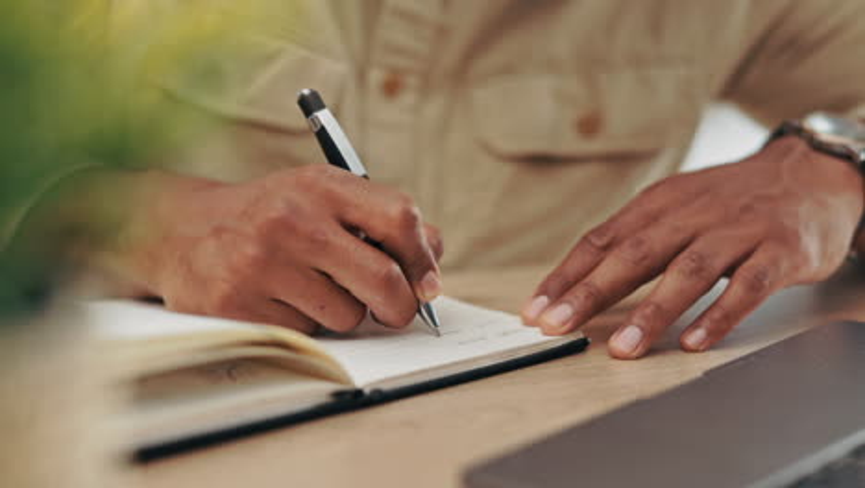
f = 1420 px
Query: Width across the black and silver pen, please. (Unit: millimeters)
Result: 10
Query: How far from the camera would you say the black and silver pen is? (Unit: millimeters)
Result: 649
